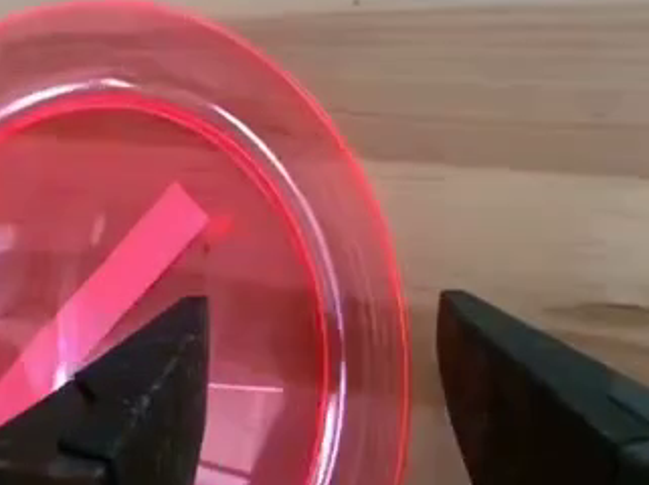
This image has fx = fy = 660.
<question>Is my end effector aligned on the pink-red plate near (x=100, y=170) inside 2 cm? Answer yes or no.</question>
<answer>No</answer>
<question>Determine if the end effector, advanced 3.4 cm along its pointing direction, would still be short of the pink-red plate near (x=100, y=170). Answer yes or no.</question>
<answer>Yes</answer>
